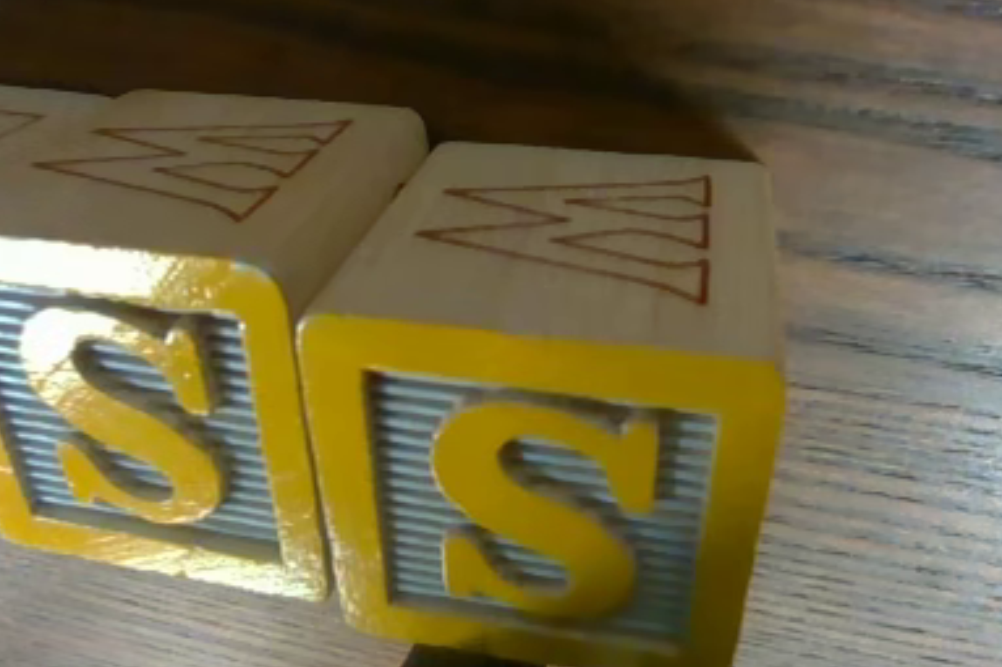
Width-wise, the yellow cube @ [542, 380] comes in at 1.2 in.
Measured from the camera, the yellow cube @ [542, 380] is 2.0 in away.
